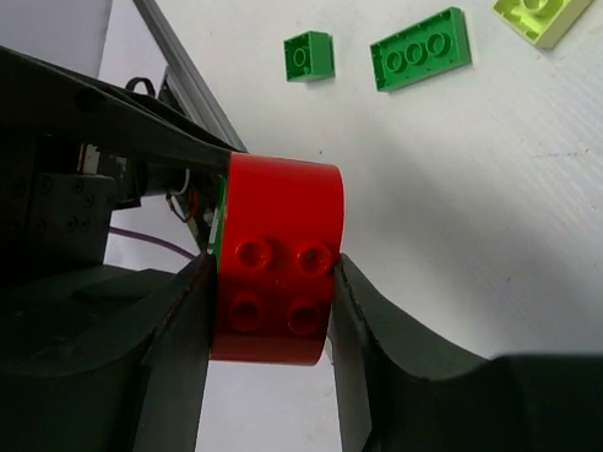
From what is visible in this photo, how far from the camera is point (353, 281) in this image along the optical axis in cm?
11.7

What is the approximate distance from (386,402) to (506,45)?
253 millimetres

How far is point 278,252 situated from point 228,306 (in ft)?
0.065

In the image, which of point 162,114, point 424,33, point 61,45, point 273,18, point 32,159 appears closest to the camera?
point 32,159

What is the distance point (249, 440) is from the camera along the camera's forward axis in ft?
1.794

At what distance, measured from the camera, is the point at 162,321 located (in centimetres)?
9.0

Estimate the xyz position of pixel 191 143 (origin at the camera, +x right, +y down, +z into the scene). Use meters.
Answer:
(-0.038, -0.028, 0.164)

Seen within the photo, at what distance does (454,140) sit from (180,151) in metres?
0.189

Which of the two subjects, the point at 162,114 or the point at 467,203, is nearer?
the point at 162,114

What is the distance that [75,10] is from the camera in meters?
0.649

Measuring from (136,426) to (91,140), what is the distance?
104 mm

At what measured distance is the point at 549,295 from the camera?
0.862ft

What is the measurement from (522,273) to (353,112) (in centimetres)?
16.2

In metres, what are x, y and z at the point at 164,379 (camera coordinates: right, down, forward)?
(-0.024, 0.026, 0.083)

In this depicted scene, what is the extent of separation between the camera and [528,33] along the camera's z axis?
0.756 ft

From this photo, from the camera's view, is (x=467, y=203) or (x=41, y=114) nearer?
(x=41, y=114)

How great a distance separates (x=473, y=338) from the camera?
30.4cm

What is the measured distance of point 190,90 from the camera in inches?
21.35

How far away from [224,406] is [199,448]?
0.432 ft

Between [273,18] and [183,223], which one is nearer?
[273,18]

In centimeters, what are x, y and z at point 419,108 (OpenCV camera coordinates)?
(7.6, -7.6, 30.7)

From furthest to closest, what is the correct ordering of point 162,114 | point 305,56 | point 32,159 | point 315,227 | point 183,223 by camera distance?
point 183,223
point 305,56
point 162,114
point 32,159
point 315,227

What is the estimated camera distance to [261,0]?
1.361ft
